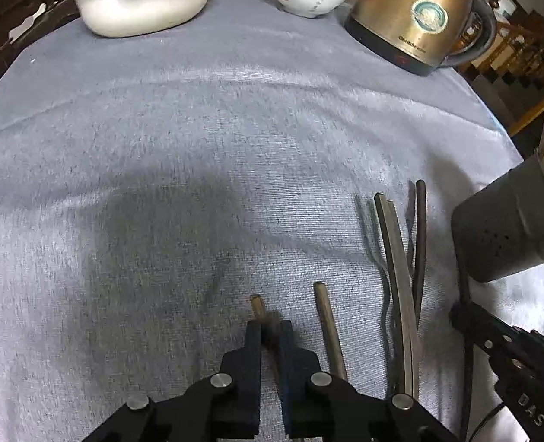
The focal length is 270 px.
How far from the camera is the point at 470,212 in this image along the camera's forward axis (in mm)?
164

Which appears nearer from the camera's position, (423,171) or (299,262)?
(299,262)

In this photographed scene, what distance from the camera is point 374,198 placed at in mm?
164

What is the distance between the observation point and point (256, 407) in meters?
0.060

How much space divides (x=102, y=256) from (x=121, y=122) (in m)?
0.094

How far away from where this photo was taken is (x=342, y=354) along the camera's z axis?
120mm

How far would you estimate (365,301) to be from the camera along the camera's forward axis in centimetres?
13.5

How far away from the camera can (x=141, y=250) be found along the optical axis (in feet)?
0.394

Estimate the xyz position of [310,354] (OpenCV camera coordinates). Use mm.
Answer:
(14, 47, 84)

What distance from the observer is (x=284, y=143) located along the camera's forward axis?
6.66 inches

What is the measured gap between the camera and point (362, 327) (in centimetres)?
12.9

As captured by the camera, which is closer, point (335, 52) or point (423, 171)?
point (423, 171)

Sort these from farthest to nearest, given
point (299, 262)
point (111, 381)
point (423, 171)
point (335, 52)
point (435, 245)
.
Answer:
point (335, 52) > point (423, 171) > point (435, 245) > point (299, 262) > point (111, 381)

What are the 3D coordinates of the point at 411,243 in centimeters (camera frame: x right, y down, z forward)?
(9.4, 1.2, 16.1)

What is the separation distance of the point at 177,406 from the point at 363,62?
34.3 cm

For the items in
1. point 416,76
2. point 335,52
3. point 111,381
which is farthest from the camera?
point 416,76

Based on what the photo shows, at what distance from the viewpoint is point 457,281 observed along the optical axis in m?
0.160

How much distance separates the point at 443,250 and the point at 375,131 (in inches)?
4.26

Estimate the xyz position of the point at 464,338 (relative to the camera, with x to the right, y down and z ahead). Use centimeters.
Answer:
(14.3, 7.9, 14.2)

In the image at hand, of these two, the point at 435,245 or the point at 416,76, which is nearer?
the point at 435,245

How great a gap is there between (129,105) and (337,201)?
0.158m

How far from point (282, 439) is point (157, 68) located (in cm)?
26.9

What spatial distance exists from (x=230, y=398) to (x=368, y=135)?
7.81 inches
